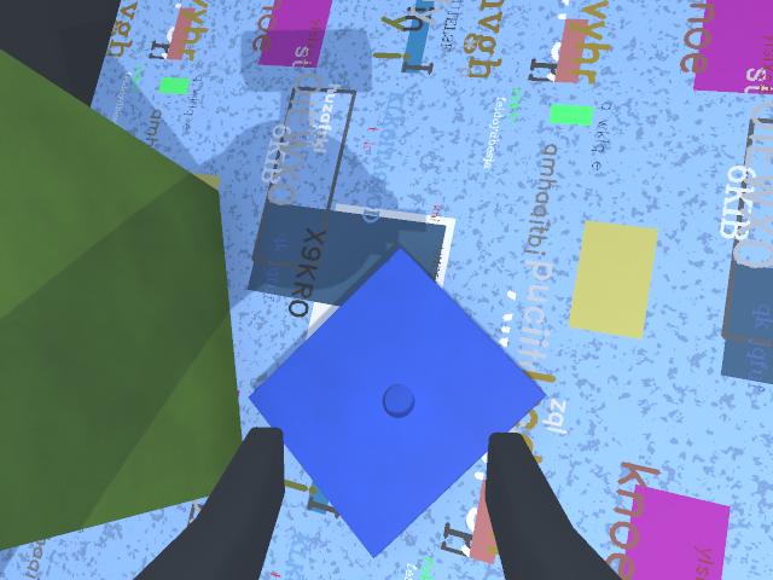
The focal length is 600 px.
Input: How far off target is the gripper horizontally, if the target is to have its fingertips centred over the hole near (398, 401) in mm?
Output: 52
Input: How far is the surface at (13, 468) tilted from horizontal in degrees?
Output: 90
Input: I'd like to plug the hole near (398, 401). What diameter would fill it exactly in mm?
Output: 19
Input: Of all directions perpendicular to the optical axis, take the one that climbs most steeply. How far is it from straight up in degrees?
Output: 72
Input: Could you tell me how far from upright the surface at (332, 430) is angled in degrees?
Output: 90
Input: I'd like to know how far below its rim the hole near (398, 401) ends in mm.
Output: 6
